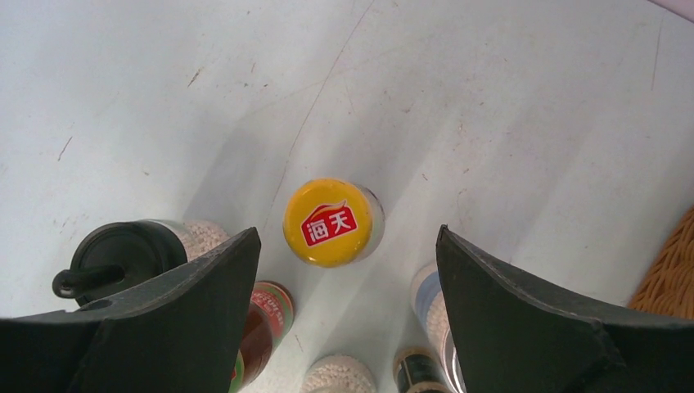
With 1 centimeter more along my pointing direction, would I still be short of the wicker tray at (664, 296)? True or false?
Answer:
true
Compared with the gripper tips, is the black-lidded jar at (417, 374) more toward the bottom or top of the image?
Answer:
The black-lidded jar at (417, 374) is nearer the bottom of the image than the gripper tips.
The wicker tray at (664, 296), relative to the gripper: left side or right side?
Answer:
Right, as far as I can tell.
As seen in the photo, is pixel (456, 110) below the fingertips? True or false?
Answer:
False.
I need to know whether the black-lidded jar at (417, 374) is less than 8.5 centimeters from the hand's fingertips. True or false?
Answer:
false
